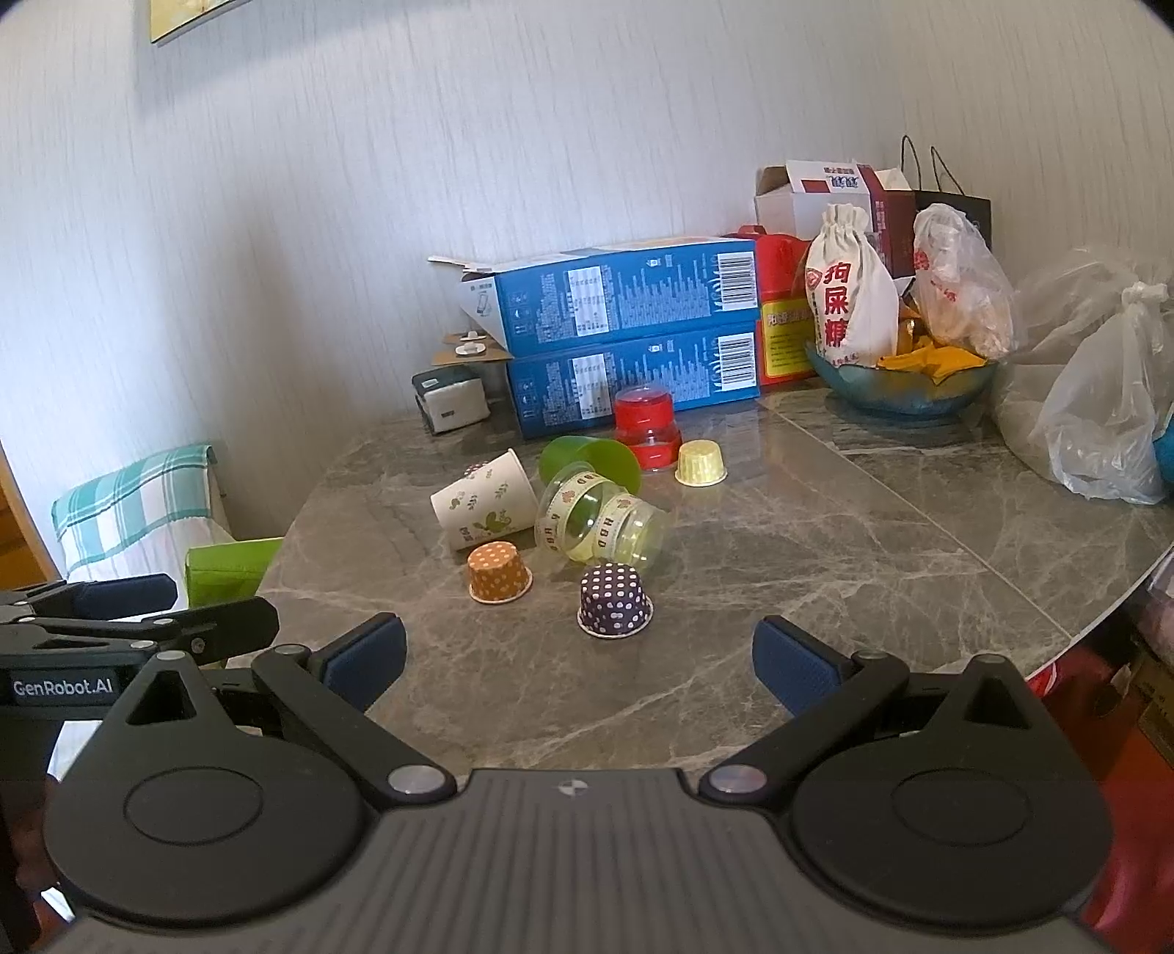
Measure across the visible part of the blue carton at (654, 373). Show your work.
Physical span ≈ 31.2 cm
Edge pixels: (514, 401), (755, 354)
Span in the image = sqrt((755 - 514)^2 + (401 - 354)^2) = 246 px
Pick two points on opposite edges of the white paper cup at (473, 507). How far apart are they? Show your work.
Physical span ≈ 8.2 cm
Edge pixels: (439, 522), (530, 484)
Span in the image = sqrt((530 - 439)^2 + (522 - 484)^2) = 99 px
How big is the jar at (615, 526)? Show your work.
Physical span ≈ 9.4 cm
Edge pixels: (543, 497), (662, 545)
Span in the image = sqrt((662 - 543)^2 + (545 - 497)^2) = 128 px
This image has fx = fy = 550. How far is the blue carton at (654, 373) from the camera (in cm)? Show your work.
Depth = focal length * physical span / span in the image = 550 * 31.2 / 246 = 69.8 cm
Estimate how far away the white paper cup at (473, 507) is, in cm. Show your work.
Depth = focal length * physical span / span in the image = 550 * 8.2 / 99 = 45.6 cm
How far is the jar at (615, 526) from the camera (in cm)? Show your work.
Depth = focal length * physical span / span in the image = 550 * 9.4 / 128 = 40.4 cm
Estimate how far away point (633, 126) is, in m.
0.753
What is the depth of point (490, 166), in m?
0.750
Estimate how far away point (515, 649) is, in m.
0.353
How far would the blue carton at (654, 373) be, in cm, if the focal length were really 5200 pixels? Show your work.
Depth = focal length * physical span / span in the image = 5200 * 31.2 / 246 = 659.5 cm
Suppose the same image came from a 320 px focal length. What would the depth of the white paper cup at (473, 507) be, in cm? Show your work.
Depth = focal length * physical span / span in the image = 320 * 8.2 / 99 = 26.5 cm
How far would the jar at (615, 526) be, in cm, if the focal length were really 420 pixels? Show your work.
Depth = focal length * physical span / span in the image = 420 * 9.4 / 128 = 30.8 cm
